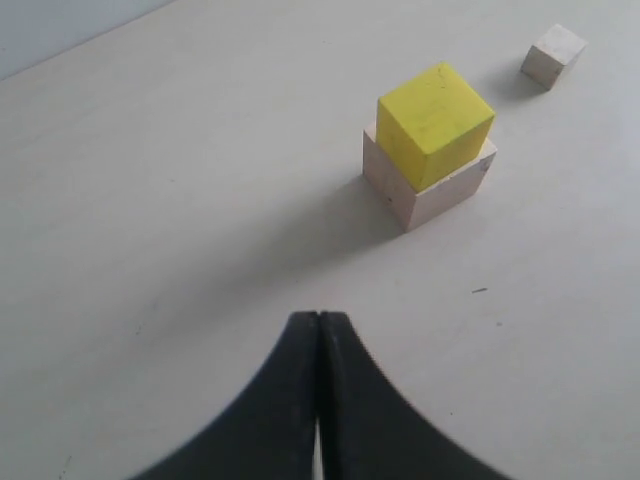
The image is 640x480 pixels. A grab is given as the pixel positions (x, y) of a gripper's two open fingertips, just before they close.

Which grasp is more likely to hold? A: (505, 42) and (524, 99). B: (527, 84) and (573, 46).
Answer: B

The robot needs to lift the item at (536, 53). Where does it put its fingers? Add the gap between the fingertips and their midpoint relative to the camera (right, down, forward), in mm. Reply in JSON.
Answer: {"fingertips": [[518, 55], [569, 85]], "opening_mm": 60, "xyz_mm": [231, -152, 511]}

